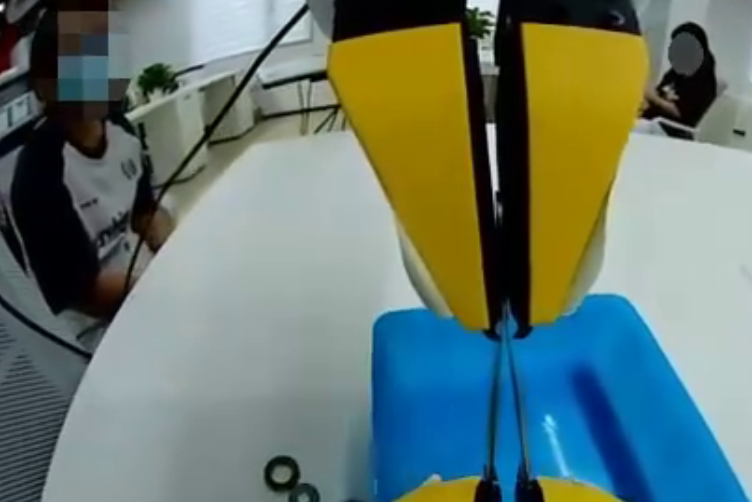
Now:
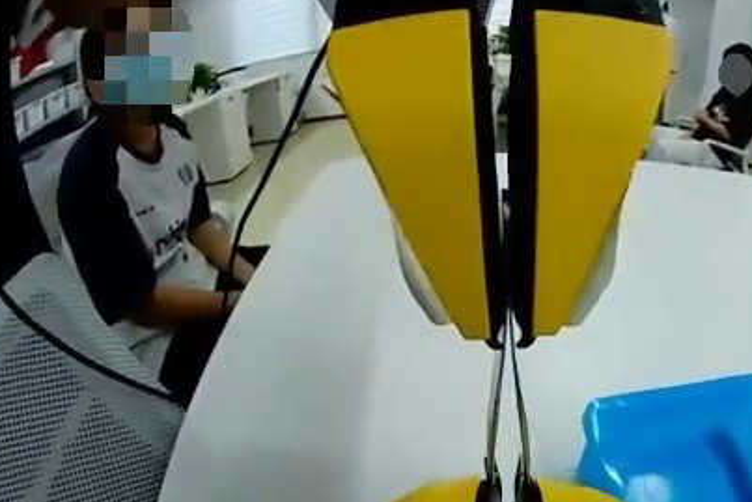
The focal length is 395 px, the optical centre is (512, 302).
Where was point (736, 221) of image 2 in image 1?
[652, 175]
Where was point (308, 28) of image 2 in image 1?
[264, 25]
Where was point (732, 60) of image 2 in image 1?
[681, 40]
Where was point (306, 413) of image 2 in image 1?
[178, 352]
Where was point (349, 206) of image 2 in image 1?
[260, 179]
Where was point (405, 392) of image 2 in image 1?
[260, 329]
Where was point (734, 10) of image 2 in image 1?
out of view
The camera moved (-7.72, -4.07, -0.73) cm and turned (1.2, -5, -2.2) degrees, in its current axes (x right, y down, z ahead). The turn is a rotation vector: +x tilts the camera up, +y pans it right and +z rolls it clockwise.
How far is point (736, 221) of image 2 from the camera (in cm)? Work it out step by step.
Match in image 1: (652, 175)
Lens distortion: too large to triangulate
Estimated depth ≈ 49.1 cm
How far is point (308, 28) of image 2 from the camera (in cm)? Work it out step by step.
Match in image 1: (264, 25)
Lens distortion: too large to triangulate
Estimated depth ≈ 298.3 cm
